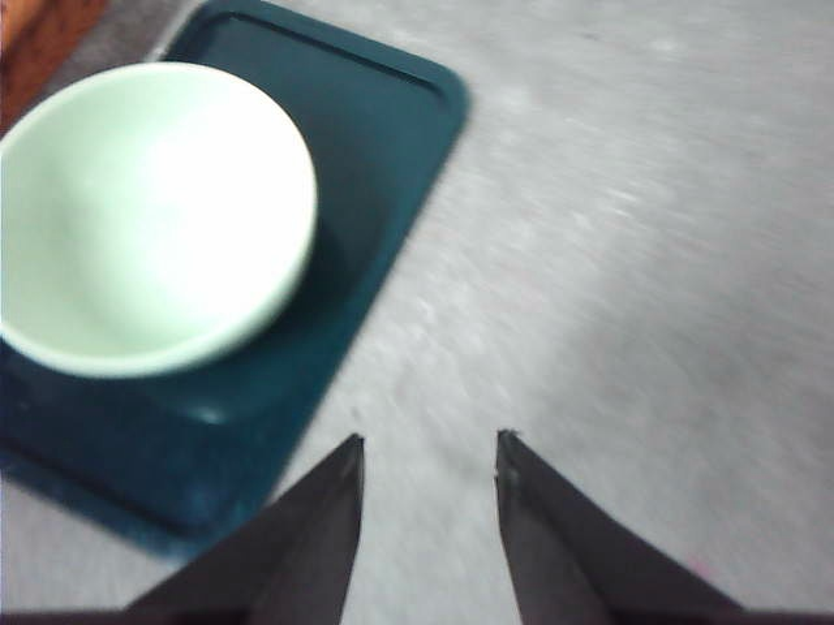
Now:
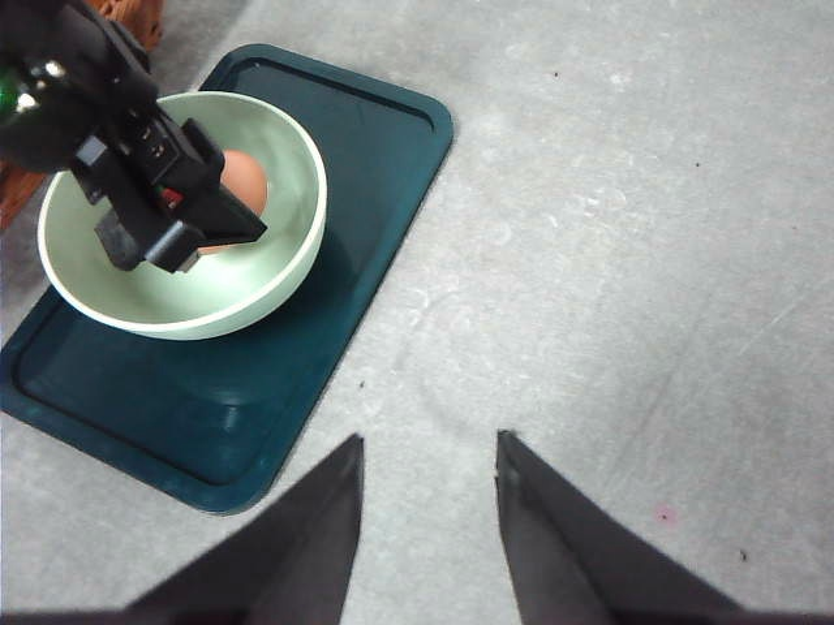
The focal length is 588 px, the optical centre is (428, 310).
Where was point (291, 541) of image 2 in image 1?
on the gripper
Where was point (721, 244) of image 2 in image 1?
[777, 252]
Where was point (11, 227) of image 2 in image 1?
out of view
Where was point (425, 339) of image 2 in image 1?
[429, 360]
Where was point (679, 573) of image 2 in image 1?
on the gripper
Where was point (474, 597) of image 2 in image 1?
out of view
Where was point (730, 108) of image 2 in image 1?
[793, 85]
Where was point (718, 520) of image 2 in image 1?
[761, 583]
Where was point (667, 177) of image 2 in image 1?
[717, 168]
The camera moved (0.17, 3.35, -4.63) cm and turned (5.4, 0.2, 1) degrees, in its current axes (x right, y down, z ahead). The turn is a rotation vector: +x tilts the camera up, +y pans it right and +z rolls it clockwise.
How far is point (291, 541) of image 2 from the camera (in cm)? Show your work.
Same point in image 1: it moves with the camera, so can't triangulate
Estimated depth ≈ 8.2 cm
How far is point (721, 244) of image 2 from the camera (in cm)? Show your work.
Same point in image 1: (777, 252)
Lens distortion: small
With the camera's turn undone = (777, 252) rotated by (-5.4, -0.2, -1) degrees = (772, 302)
Parallax in y = 302 - 244 = 58 px
Pixels from centre = 302 - 310 = -8 px
Depth = (focal length × move down - pixels from centre × move ahead) / parallax = (588 × 3.35 - (-8) × (-4.63)) / 58 = (1969.8 - 37.04) / 58 = 1932.76 / 58 = 33.3 cm
